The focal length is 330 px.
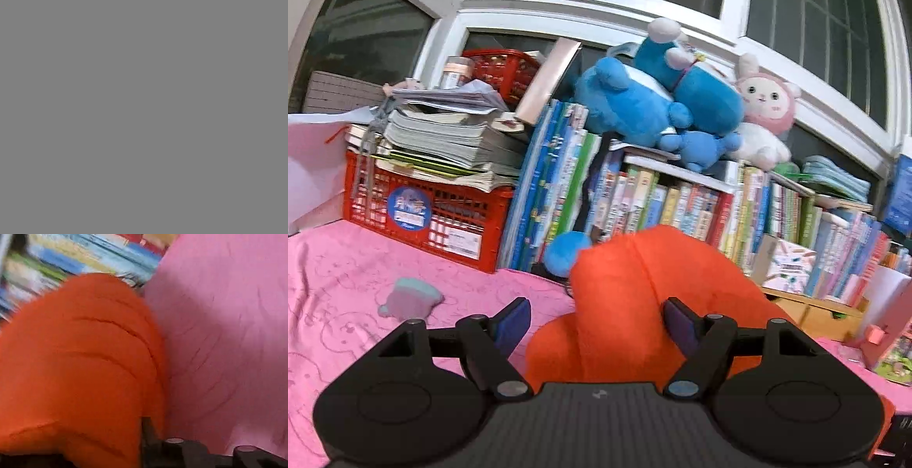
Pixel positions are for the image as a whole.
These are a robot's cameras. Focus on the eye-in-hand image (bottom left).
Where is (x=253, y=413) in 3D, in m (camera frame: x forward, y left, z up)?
(0.169, -0.059, -0.033)

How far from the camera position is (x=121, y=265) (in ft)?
1.651

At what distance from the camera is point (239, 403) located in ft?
0.603

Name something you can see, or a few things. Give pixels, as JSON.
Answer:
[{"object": "orange garment", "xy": [71, 371]}]

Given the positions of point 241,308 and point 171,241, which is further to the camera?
point 171,241

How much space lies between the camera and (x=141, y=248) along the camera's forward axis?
47.3cm

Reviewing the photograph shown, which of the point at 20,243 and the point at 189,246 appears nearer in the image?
the point at 189,246

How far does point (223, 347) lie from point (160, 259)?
11.55 inches

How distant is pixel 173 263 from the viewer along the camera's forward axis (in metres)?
0.402

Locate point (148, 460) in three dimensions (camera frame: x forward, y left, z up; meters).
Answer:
(0.096, -0.002, -0.033)

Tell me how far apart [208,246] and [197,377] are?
5.98 inches

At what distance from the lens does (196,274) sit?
0.319 metres

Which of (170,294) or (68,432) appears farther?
(170,294)

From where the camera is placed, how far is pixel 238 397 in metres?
0.187

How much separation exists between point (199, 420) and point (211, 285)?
0.409ft

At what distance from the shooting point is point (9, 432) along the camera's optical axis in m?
0.080

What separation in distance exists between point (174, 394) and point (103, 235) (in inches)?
11.91

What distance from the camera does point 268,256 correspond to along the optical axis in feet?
0.704
